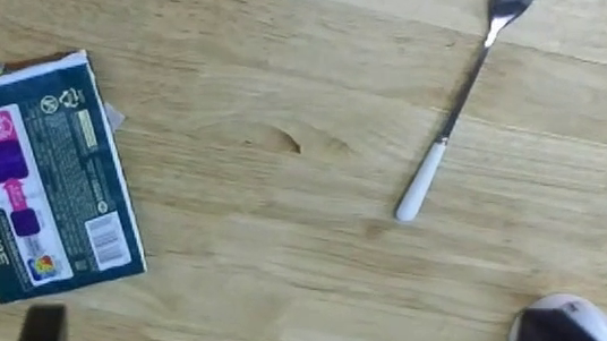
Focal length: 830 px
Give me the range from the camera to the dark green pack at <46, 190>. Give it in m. Somewhere near 0.532m.
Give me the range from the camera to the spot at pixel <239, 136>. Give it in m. Somewhere near 0.577m.
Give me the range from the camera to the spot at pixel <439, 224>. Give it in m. Somewhere near 0.631m.
